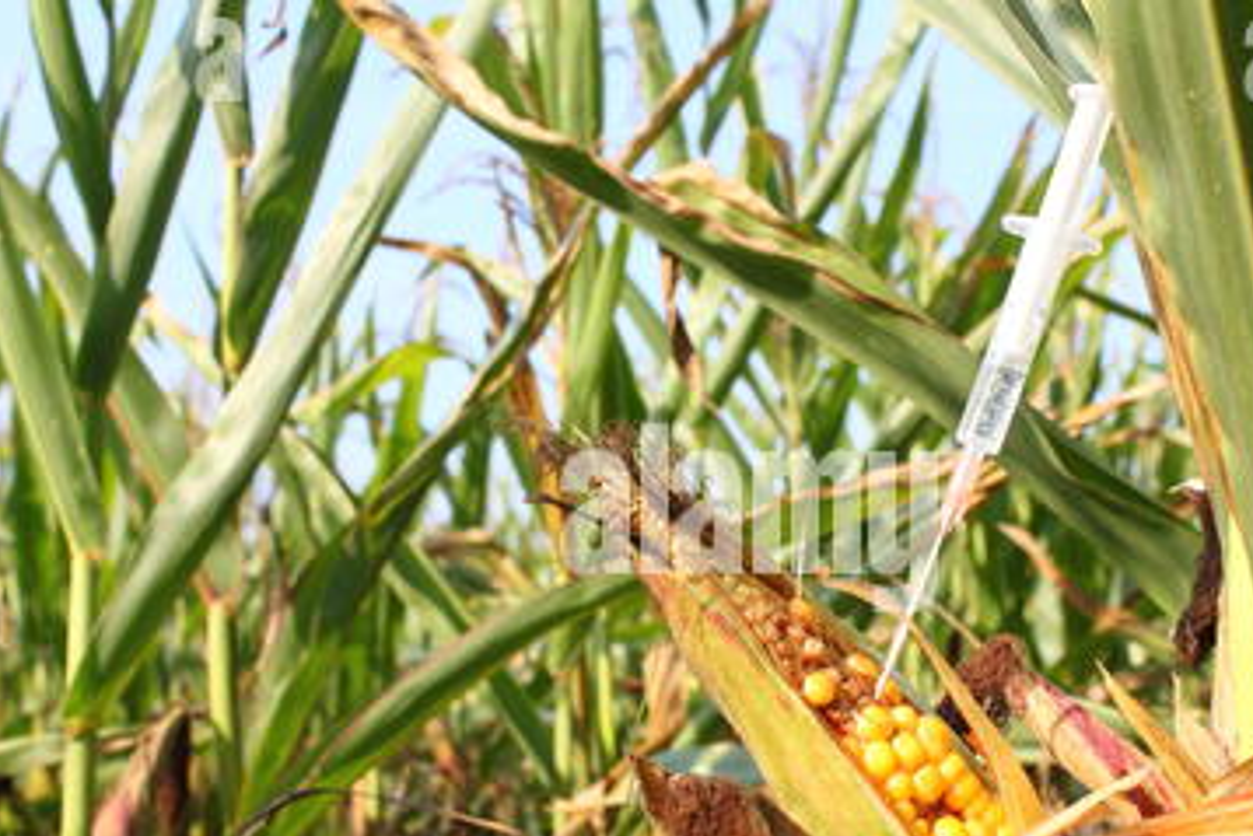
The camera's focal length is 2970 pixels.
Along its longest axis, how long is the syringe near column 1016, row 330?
It comes to about 172 mm.
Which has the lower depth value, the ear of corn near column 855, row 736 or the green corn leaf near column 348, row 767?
The ear of corn is nearer the lens.
